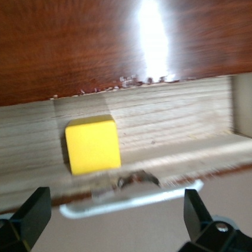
> What distance lies between the block at (92, 145) and the tips of the gripper?
around 8.2 cm
